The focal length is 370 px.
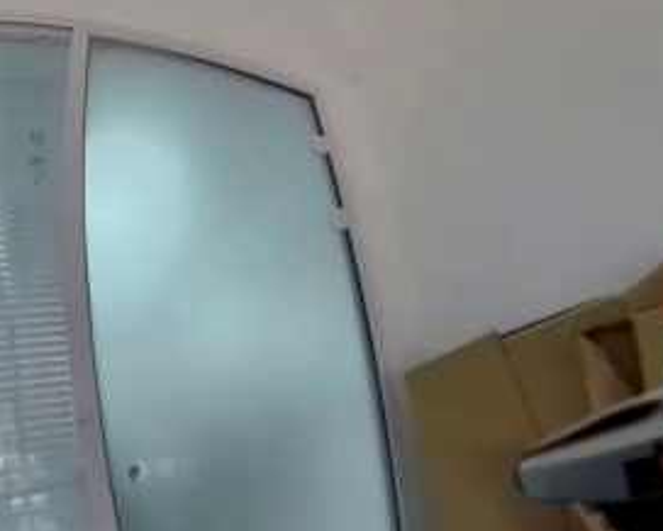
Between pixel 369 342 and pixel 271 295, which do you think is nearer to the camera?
pixel 271 295

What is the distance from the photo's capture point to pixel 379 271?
1.300m

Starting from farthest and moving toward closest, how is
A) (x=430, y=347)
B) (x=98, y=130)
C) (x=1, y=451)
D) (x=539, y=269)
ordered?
(x=430, y=347), (x=539, y=269), (x=98, y=130), (x=1, y=451)

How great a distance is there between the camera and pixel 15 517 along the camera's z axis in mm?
390

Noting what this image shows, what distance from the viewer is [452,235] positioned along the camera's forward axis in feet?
4.235

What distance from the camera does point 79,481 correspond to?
0.497m

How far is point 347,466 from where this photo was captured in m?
0.953

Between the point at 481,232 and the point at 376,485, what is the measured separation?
86.2 cm

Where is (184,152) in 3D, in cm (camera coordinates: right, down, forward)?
(-39.7, -33.6, 99.9)

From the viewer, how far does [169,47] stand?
1.095m

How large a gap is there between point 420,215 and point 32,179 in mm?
1211

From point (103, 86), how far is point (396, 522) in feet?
5.230

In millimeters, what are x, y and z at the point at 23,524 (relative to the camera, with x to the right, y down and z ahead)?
(-549, 444, 392)

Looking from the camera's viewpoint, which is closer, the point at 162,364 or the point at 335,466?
the point at 162,364

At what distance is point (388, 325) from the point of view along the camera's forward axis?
1230mm

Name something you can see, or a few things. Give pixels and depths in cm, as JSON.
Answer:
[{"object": "door", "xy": [205, 339], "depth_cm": 81.9}]

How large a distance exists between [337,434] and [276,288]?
1.489 feet

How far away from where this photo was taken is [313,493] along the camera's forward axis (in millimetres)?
844
